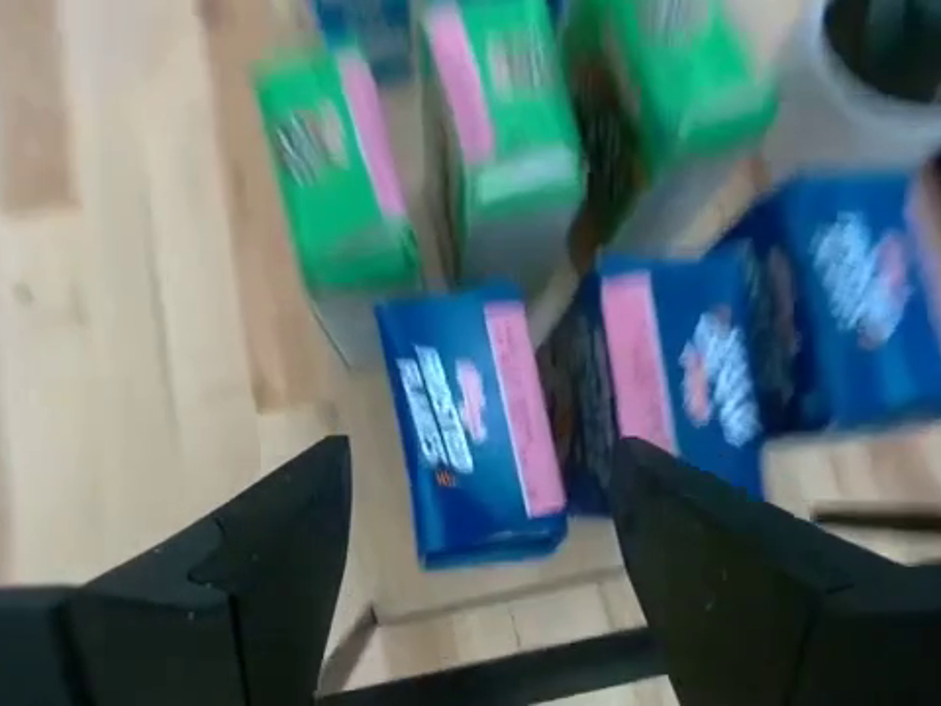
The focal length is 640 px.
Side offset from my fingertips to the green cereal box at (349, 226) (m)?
My estimate is 0.031 m left.
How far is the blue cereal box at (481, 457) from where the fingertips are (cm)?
The gap is 6.3 cm.
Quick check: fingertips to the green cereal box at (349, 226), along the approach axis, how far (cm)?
Around 8.4 cm to go.
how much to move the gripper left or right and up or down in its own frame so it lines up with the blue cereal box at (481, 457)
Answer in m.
Go 0.005 m right and 0.030 m down.
